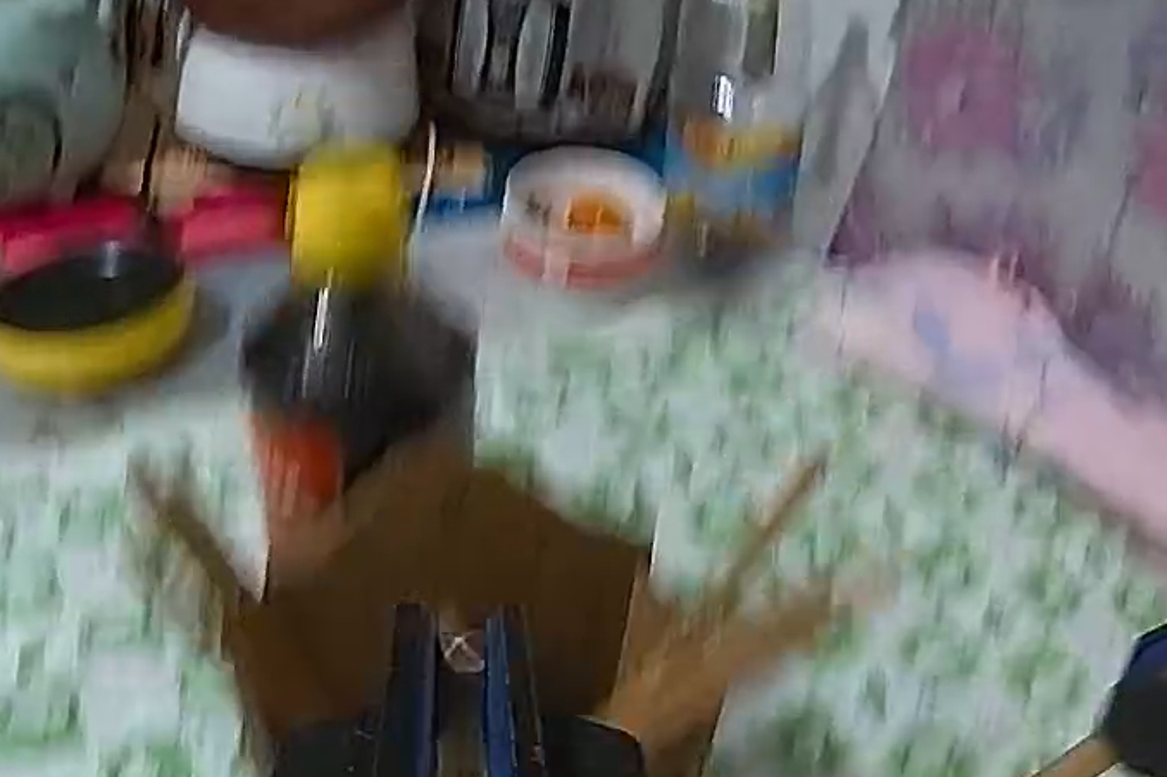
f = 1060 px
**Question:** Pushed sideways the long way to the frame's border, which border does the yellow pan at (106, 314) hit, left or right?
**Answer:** right

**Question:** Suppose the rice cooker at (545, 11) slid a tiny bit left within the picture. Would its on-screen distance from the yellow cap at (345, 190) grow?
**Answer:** no

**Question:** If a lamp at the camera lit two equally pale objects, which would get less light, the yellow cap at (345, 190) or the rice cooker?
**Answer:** the rice cooker

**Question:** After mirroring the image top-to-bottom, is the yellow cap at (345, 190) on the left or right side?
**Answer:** left

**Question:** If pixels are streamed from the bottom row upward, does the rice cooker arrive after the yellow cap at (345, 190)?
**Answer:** yes

